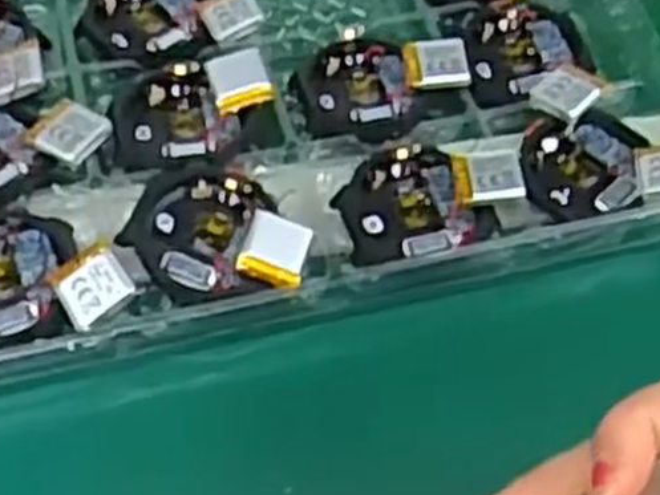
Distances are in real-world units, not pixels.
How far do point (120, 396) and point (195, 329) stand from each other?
1.26 inches

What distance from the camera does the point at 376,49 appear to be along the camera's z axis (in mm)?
413

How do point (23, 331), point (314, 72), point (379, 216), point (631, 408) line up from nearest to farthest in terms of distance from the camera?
point (631, 408)
point (23, 331)
point (379, 216)
point (314, 72)

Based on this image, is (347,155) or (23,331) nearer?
(23,331)

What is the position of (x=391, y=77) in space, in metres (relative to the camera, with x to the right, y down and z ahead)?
(0.023, -0.065, 0.404)

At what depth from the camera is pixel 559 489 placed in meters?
0.241

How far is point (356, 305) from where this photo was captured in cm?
36.0

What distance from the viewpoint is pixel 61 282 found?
331 mm

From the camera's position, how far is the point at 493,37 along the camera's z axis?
42.1cm

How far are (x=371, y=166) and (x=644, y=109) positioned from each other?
115 mm

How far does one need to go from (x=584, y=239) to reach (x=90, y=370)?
0.575 ft

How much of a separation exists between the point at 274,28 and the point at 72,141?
107mm

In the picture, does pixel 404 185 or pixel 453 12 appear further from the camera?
pixel 453 12

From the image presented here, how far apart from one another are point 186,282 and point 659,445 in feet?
0.548

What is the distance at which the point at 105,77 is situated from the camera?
0.412 meters

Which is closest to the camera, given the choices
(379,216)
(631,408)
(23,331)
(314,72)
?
(631,408)

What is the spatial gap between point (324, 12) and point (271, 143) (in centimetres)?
8.1

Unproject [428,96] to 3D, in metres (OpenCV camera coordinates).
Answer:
(0.037, -0.057, 0.398)

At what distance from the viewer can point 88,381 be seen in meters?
0.342

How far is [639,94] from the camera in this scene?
40.1 centimetres

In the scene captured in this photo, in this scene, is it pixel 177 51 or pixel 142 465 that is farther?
pixel 177 51

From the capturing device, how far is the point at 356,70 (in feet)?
1.346

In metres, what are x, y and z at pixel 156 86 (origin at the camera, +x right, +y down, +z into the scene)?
(-0.064, -0.060, 0.394)
